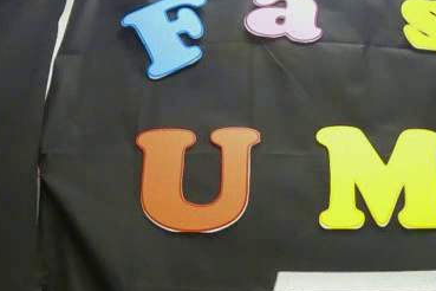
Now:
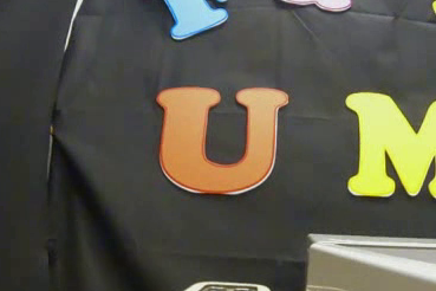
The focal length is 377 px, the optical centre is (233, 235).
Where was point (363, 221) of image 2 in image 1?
[334, 254]
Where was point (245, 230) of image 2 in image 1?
[222, 265]
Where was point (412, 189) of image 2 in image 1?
[382, 220]
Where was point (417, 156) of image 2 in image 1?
[386, 187]
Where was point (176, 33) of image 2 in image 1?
[152, 73]
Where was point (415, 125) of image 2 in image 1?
[384, 157]
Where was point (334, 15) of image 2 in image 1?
[305, 47]
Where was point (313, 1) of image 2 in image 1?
[284, 33]
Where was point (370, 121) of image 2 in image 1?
[340, 155]
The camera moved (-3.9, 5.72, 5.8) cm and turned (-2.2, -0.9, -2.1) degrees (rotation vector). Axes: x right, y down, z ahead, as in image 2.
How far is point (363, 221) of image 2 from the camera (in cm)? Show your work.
In image 1: (334, 254)
Lens distortion: too large to triangulate
Depth by eye: about 80.8 cm
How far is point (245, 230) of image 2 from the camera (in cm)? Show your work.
In image 1: (222, 265)
Lens distortion: too large to triangulate
Depth by eye: about 84.0 cm
